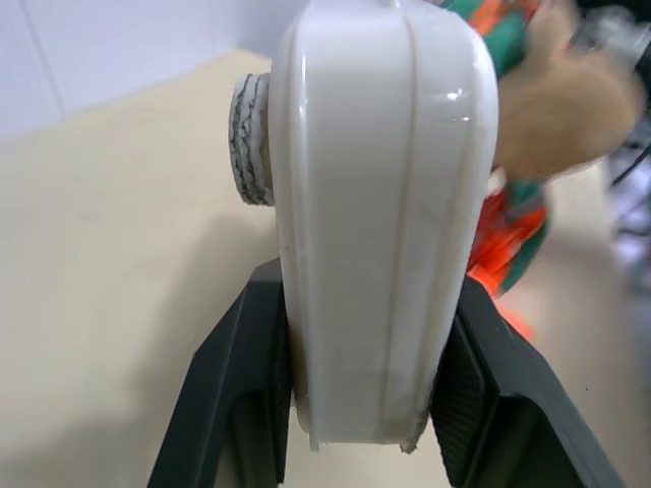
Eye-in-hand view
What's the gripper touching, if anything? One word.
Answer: Container
Tell me how far into the scene the spot at (x=387, y=203) sits, measured from the camera.
Answer: 2.3 inches
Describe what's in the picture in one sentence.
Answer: Two black gripper fingers hold a glossy white plastic object with a ridged round part on its side above a pale surface, with a blurry tan, green and orange item behind it.
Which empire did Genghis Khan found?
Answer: The Mongol Empire
